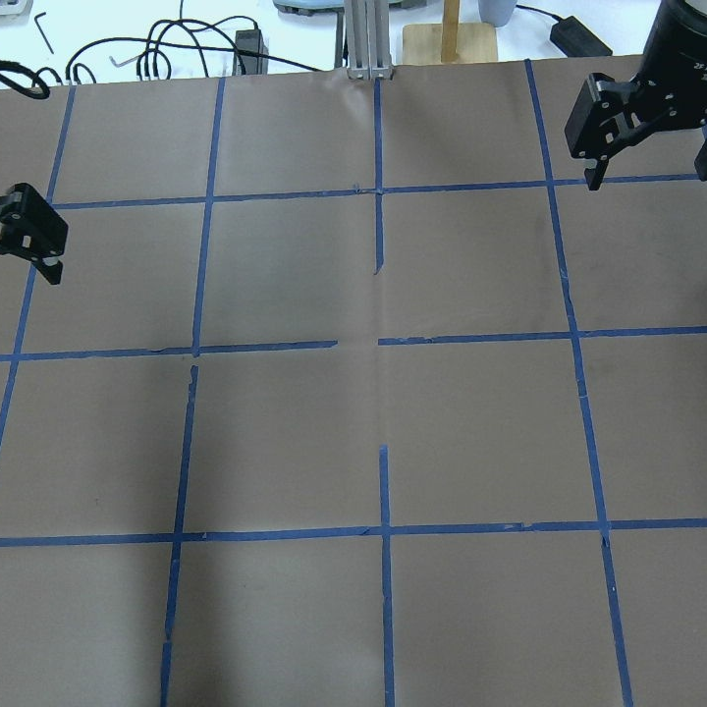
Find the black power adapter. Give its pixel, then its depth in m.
(570, 35), 1.163 m
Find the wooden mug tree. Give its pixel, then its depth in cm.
(449, 40), 114.4 cm
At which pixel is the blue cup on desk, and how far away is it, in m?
(495, 13), 1.178 m
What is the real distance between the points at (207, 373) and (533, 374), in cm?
41.3
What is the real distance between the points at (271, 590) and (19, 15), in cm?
118.5
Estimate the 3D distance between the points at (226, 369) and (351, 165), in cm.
35.5
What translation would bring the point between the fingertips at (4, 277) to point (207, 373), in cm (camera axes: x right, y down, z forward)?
10.9, 9.1, 28.5
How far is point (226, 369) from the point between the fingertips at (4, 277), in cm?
33.1
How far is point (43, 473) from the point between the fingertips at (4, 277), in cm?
33.4
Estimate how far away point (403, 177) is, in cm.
98.8
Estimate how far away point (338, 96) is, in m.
1.056
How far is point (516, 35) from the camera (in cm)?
119.9
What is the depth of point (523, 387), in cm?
85.0
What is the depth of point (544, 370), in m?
0.859
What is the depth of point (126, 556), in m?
0.792
